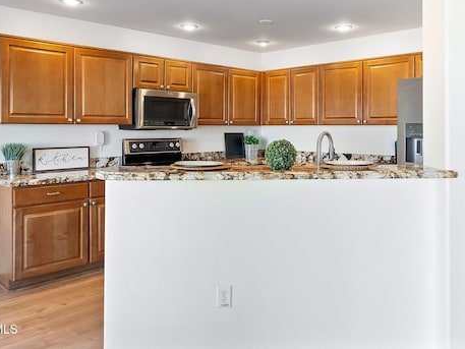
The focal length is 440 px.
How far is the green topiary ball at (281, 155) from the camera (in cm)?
251.6
